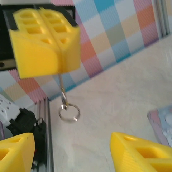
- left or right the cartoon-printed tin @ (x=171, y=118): right
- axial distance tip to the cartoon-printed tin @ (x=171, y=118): 15.6 centimeters
